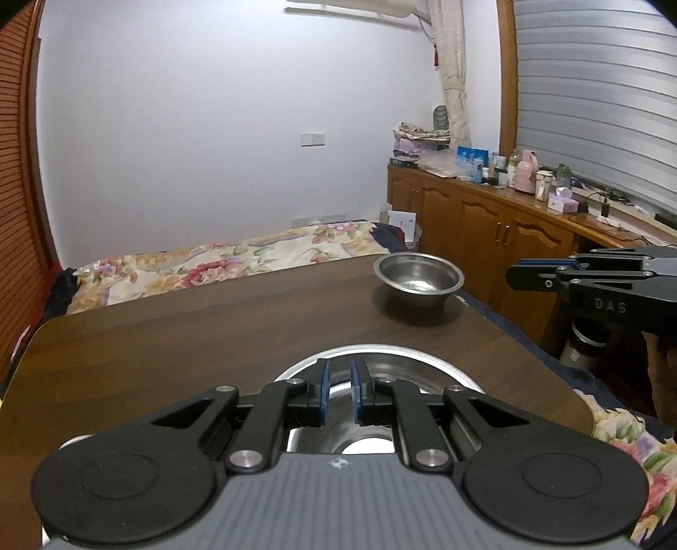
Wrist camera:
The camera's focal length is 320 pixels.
Tell me how far into the scene the surface at column 334, row 34 sits, measured from the camera. ~161 cm
Find the depth of the wooden cabinet near column 486, row 229. ~147 cm
Where in the image can you see a dark wooden table? column 190, row 330
